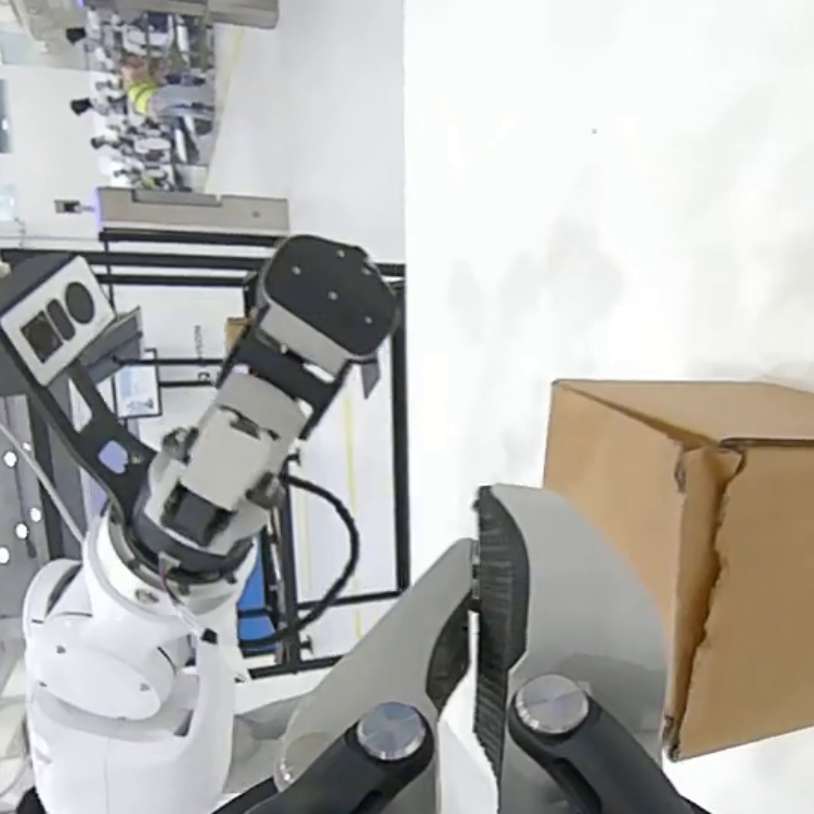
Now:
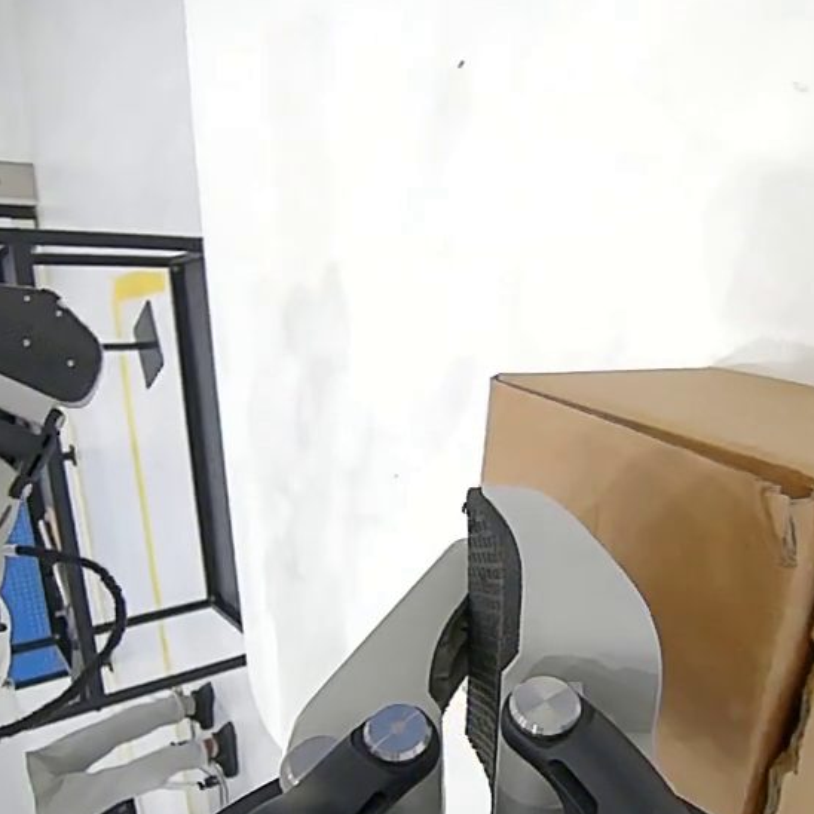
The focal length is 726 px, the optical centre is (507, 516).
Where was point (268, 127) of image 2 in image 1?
[455, 179]
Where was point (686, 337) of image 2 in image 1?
[742, 352]
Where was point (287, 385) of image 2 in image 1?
[456, 389]
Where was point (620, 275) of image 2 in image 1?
[698, 301]
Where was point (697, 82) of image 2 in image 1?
[756, 147]
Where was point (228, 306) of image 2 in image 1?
[417, 324]
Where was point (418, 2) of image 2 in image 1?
[565, 82]
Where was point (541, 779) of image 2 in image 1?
on the gripper
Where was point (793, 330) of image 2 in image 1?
out of view
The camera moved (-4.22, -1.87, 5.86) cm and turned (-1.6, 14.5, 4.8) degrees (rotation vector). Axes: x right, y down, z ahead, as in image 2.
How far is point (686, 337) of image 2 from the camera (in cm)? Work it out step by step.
Same point in image 1: (742, 352)
Lens distortion: small
Without the rotation = (742, 352) rotated by (1.6, -14.5, -4.8) degrees = (537, 327)
Shift in x = 537 - 686 = -149 px
Pixels from centre = 537 - 507 = 30 px
Depth = (focal length * move right - pixels from centre * move ahead) / shift = (726 * (-4.22) - 30 * 5.86) / (-149) = (-3063.72 - 175.8) / (-149) = -3239.52 / (-149) = 21.7 cm
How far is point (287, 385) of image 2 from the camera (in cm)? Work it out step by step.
Same point in image 1: (456, 389)
Lens distortion: small
Without the rotation = (456, 389) rotated by (1.6, -14.5, -4.8) degrees = (251, 373)
Shift in x = 251 - 287 = -36 px
Pixels from centre = 251 - 507 = -256 px
Depth = (focal length * move right - pixels from centre * move ahead) / shift = (726 * (-4.22) - (-256) * 5.86) / (-36) = (-3063.72 - (-1500.16)) / (-36) = -1563.56 / (-36) = 43.4 cm
